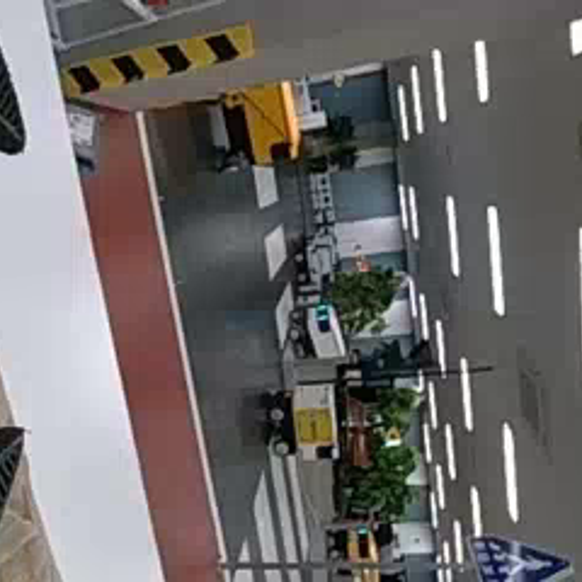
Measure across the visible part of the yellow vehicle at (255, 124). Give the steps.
True size ≈ 60.8 cm
Edge pixels: (226, 127), (296, 121)
Size in pixels = √((296 - 226)² + (127 - 121)²) = 70 px
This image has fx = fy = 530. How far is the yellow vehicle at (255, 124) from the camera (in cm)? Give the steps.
Distance = focal length × true size / size in pixels = 530 × 60.8 / 70 = 460.3 cm
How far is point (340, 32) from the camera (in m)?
1.902
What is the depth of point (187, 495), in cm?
315.4
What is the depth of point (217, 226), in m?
4.540
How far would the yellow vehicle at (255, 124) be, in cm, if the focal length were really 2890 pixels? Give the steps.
Distance = focal length × true size / size in pixels = 2890 × 60.8 / 70 = 2510.2 cm
